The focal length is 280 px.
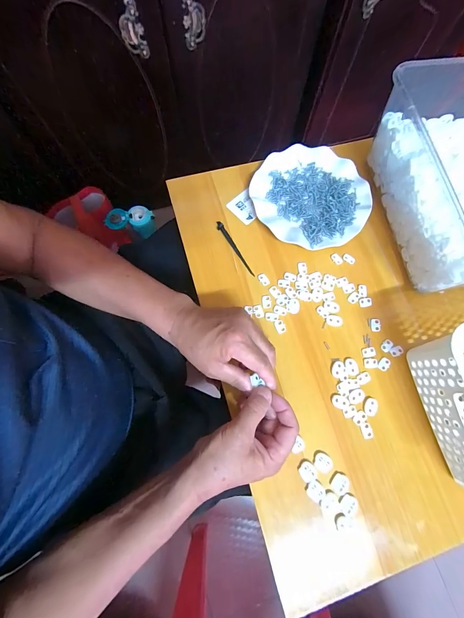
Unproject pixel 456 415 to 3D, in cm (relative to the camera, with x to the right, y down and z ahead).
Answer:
(25.5, 11.9, 30.4)

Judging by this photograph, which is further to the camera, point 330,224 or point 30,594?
point 330,224

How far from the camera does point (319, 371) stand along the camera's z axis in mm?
382

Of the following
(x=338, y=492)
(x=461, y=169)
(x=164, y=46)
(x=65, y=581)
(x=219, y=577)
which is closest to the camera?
(x=65, y=581)

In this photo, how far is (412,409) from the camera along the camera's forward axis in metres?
0.372

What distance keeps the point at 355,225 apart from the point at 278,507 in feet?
1.316

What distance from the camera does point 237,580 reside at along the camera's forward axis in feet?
2.424

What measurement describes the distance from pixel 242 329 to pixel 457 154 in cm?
45.0

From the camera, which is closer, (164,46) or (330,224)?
(330,224)

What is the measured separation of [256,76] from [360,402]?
2.404 ft

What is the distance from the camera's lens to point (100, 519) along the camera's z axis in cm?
30.1

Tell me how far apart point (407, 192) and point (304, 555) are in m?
0.472

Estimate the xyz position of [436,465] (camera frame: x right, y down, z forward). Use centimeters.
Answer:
(26.7, 20.1, 35.2)

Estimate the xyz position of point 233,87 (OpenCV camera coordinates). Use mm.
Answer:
(9, -531, 644)

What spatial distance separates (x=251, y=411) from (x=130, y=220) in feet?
2.142

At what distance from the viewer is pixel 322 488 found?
1.125 ft

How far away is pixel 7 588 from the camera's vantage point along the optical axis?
0.279 m

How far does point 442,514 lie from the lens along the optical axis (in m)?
0.333

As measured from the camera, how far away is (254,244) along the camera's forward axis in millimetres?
431

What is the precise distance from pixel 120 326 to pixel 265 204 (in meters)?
0.296

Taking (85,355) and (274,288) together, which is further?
(274,288)

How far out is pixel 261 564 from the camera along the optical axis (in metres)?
0.744

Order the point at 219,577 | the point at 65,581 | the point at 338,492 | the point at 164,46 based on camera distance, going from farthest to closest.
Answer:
1. the point at 219,577
2. the point at 164,46
3. the point at 338,492
4. the point at 65,581
